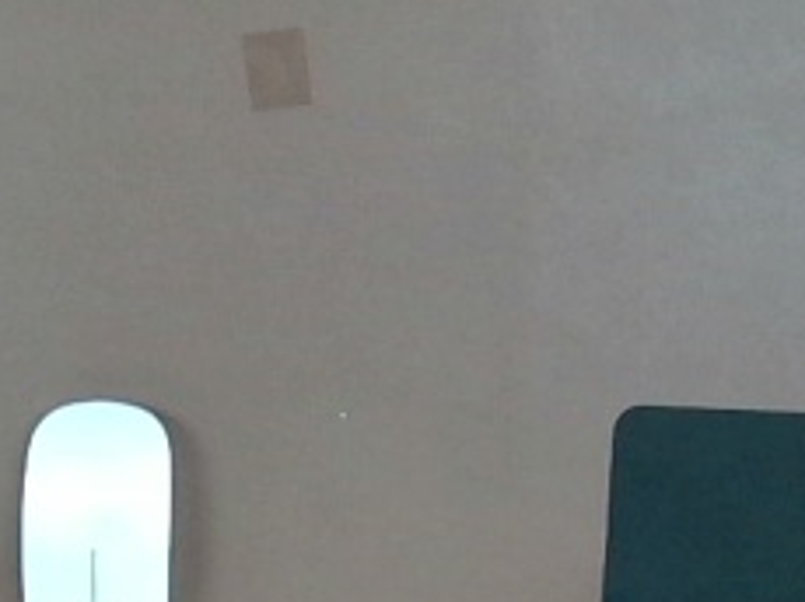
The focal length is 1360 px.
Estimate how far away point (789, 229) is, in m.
0.533
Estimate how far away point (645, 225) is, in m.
0.532
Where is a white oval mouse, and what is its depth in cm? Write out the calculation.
Position in the image: (99, 544)
Opposite edges: (22, 540), (169, 540)
Span in the image = 169 - 22 = 147 px
Actual span: about 5.8 cm
Distance = focal length * actual span / span in the image = 1360 * 5.8 / 147 = 53.7 cm
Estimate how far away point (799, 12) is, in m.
0.522
